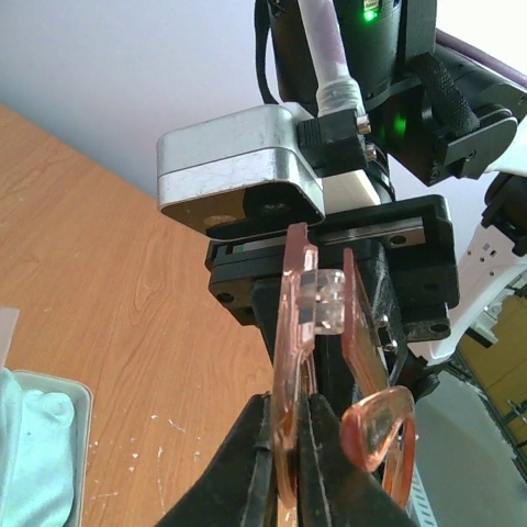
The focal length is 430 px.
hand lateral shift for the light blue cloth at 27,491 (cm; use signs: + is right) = -16
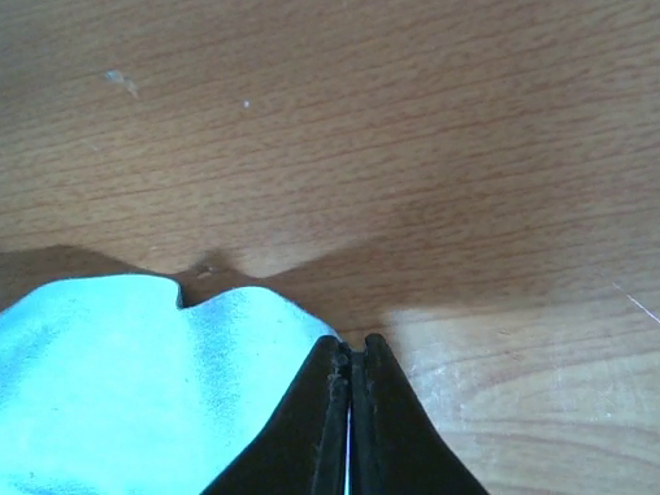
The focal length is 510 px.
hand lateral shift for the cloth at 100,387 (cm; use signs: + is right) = -6
